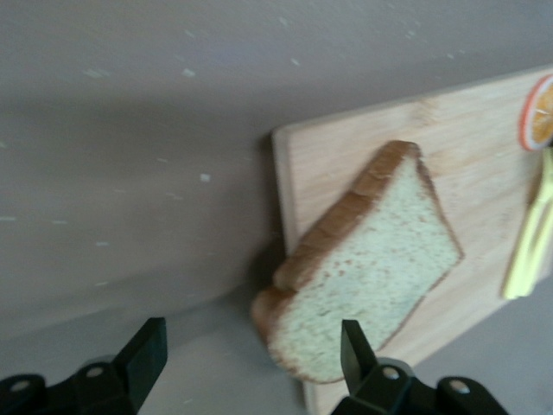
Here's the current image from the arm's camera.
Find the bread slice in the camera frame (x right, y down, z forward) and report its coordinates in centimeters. 5.2, 3.2, 19.7
